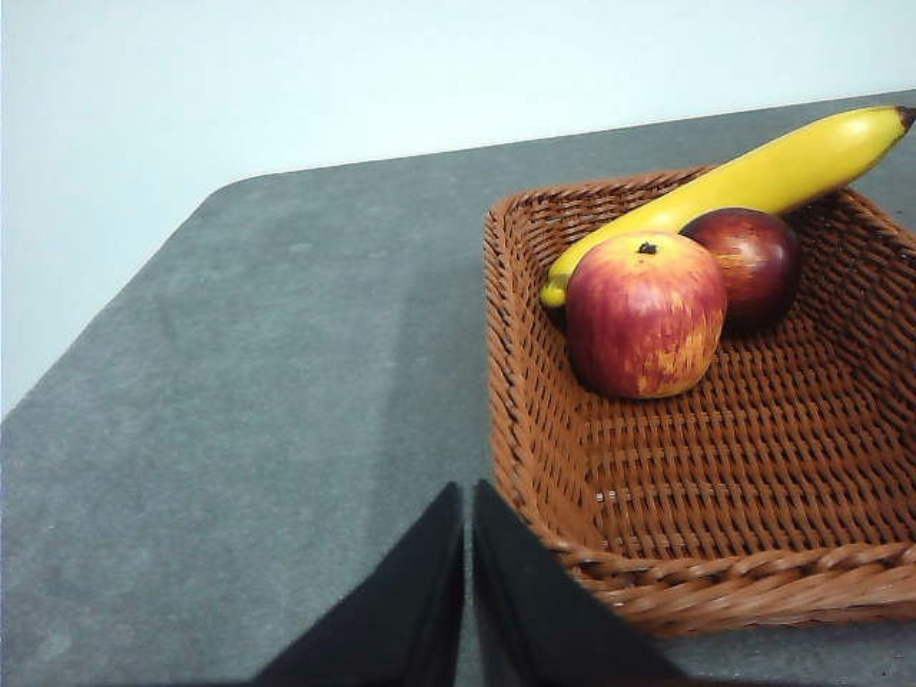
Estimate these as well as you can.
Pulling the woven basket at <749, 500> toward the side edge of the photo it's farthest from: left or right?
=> left
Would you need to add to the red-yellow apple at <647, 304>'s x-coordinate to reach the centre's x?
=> no
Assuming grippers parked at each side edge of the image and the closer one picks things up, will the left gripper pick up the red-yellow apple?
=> no
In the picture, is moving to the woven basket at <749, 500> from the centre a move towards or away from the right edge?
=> towards
